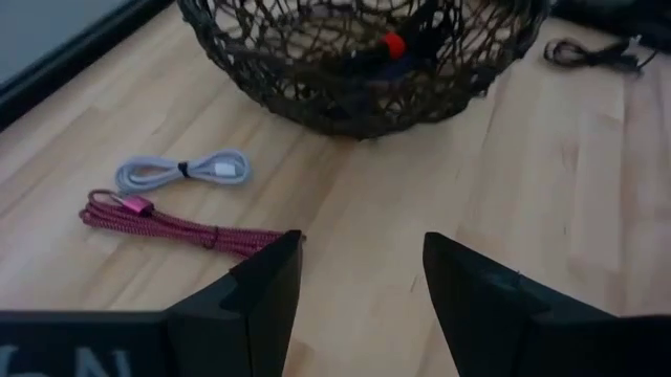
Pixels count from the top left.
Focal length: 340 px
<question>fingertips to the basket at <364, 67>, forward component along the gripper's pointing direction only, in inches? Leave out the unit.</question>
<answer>9.8</answer>
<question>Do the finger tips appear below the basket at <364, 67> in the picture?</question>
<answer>yes</answer>
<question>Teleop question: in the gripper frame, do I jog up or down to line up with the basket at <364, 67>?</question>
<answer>up</answer>
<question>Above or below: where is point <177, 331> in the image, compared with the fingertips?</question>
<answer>below</answer>
